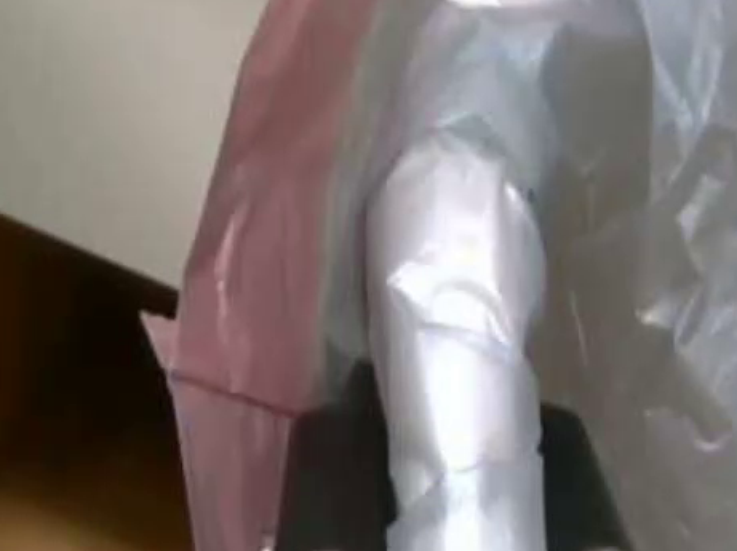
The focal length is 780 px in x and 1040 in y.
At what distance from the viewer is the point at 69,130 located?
302 millimetres

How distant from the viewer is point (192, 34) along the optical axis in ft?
0.929

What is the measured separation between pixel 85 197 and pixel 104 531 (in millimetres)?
251

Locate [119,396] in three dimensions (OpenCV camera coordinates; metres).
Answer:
(-0.191, 0.070, 0.591)

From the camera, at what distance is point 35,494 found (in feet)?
1.656

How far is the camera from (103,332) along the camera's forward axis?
24.76 inches

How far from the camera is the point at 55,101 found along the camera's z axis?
29.9 centimetres

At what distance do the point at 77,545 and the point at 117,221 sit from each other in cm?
24.6

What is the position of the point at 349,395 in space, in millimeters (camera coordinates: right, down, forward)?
(-3, 15, 129)

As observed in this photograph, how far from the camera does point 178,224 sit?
12.17 inches

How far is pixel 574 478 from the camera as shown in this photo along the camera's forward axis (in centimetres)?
11.3

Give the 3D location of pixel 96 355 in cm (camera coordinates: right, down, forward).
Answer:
(-21.5, 4.8, 61.1)

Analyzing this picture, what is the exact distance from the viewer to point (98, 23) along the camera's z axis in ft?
0.940

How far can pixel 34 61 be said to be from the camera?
295 millimetres

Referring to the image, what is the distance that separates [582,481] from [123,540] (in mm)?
448
